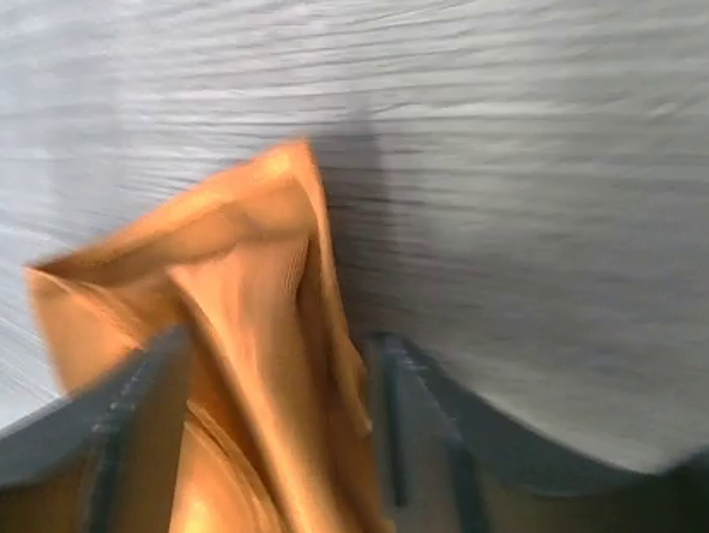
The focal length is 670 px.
Point (225, 40) lies at roughly 18.1 centimetres from the camera.
From where the picture was taken, point (199, 410) is about 18.3 centimetres away.
The z-distance from the camera to the napkin near (257, 302) is 16.1 centimetres.
The straight-line distance between point (458, 532) and the napkin near (257, 302) is 9.3 centimetres.
Of point (357, 307) and point (579, 151), the one nearer the lens is point (579, 151).
Between point (458, 532) and point (447, 117), the one more in the foreground is point (458, 532).
The depth of point (166, 165) is 21.1 centimetres.
Point (447, 117) lies at a distance from point (166, 165) of about 10.5 centimetres.
